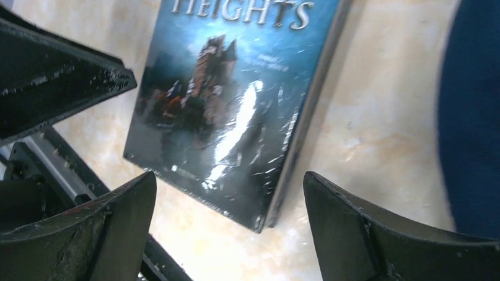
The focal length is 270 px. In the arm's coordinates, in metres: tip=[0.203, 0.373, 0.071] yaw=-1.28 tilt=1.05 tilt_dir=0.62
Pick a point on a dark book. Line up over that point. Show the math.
Dark book: pixel (243, 42)
Spot straight below the gripper: (257, 174)
Gap right in the picture ~ -0.008 m
Gap up in the picture ~ 0.092 m
Picture right, in the arm's axes = (cos(yaw), sin(yaw)) = (cos(-1.28), sin(-1.28)) = (0.287, -0.958)
Picture up, in the arm's axes = (-sin(yaw), cos(yaw)) = (0.958, 0.287)
Move = gap right * picture right + gap up * picture up = -0.008 * (0.287, -0.958) + 0.092 * (0.958, 0.287) = (0.086, 0.034) m
New position = tip + move = (0.203, 0.373) + (0.086, 0.034) = (0.289, 0.407) m
Distance to move = sqrt(0.086**2 + 0.034**2) = 0.092 m
Lined up already (within 0.02 m)? 0.092 >= 0.02, so no
